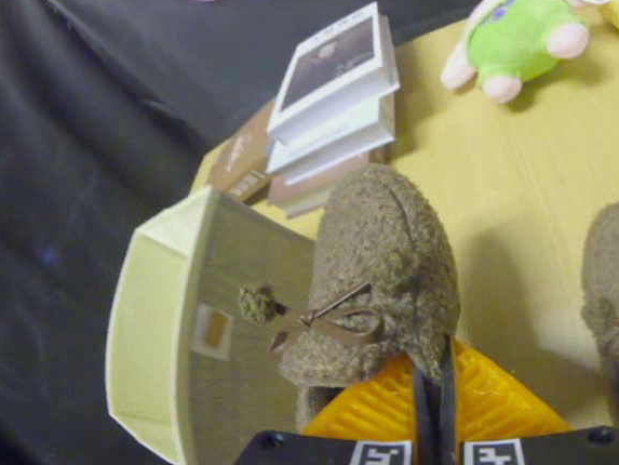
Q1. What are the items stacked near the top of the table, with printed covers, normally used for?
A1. Reading

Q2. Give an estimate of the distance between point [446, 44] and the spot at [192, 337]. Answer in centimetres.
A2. 55.9

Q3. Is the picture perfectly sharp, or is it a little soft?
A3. The picture is a little soft and grainy rather than perfectly sharp.

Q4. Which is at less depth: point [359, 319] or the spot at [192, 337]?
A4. point [359, 319]

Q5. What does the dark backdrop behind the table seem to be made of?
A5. It seems to be made of dark fabric.

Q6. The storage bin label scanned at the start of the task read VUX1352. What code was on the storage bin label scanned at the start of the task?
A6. VUX1352

